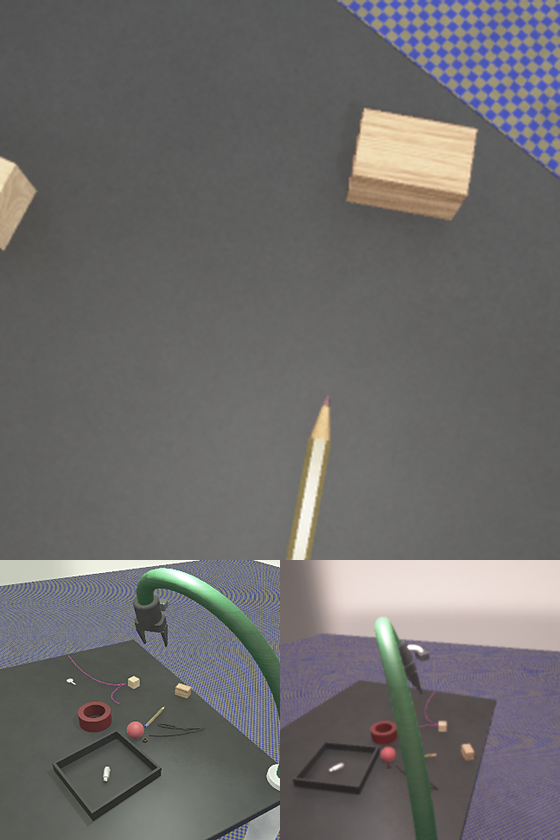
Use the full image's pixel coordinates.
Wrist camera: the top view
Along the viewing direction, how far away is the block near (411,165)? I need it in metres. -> 0.387 metres
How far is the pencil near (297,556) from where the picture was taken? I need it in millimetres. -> 365 millimetres
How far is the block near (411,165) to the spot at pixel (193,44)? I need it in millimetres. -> 137 millimetres
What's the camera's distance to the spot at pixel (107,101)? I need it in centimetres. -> 43.3 centimetres
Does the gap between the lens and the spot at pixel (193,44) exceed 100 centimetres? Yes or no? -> No
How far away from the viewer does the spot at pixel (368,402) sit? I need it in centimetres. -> 39.4 centimetres
